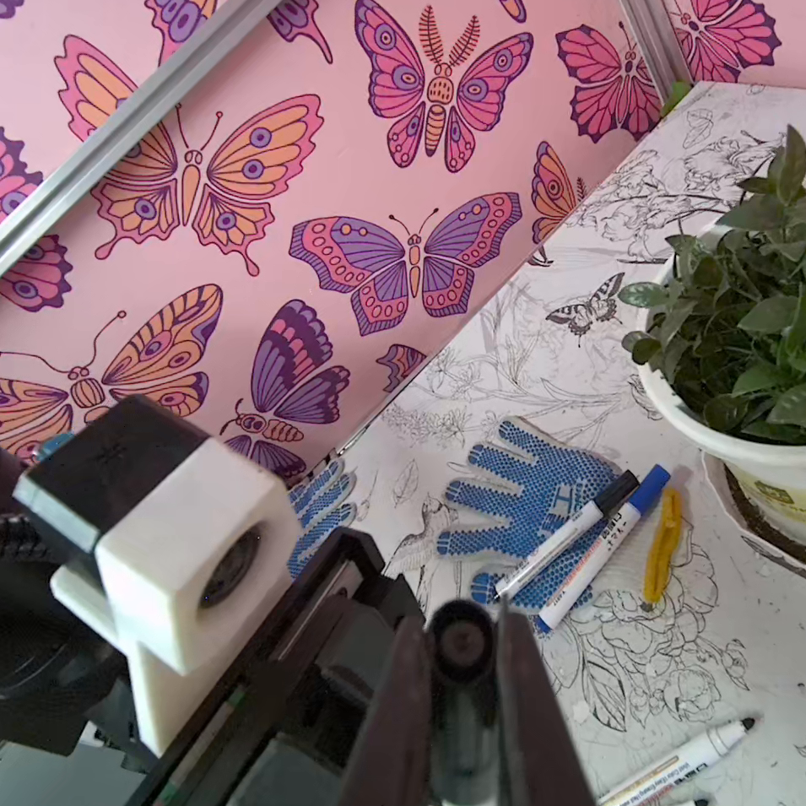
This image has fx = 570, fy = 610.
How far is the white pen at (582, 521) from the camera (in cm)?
41.8
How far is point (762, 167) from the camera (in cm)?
55.8
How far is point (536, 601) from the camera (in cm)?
42.3
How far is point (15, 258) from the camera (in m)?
0.543
